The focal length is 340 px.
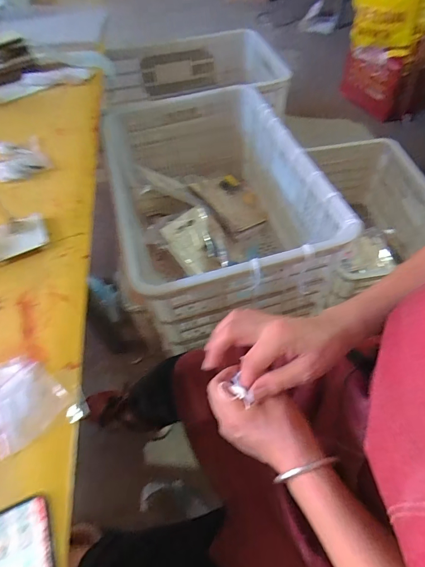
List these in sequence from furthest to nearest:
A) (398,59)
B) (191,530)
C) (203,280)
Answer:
(398,59) > (191,530) > (203,280)

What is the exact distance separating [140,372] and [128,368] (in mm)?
44

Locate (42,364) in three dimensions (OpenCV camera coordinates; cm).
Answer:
(-19.3, 9.2, 39.2)

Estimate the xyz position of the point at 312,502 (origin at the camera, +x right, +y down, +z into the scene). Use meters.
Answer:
(0.094, 0.205, 0.315)

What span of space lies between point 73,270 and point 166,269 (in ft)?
1.477

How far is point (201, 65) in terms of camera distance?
4.058 feet

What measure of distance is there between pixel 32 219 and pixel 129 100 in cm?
97.6

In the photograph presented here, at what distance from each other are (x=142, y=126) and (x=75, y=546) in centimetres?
107.3

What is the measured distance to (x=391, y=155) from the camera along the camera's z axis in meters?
1.285

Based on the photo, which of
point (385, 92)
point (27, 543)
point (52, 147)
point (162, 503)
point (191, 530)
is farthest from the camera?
point (385, 92)

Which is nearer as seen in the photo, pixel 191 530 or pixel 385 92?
pixel 191 530

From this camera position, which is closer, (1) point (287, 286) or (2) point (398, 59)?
(1) point (287, 286)

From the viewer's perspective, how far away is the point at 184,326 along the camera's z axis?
2.197ft

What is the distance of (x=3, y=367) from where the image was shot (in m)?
0.393

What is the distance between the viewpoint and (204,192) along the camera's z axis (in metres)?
0.999

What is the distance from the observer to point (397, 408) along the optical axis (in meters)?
0.273

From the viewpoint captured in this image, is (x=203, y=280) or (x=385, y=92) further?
(x=385, y=92)

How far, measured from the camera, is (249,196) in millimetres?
1024

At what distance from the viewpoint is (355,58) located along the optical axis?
5.432 ft

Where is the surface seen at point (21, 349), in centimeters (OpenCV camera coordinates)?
(-22.5, 7.7, 40.7)

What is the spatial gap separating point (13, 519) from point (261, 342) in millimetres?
272

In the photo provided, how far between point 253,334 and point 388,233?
999mm

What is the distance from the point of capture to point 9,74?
0.783 m
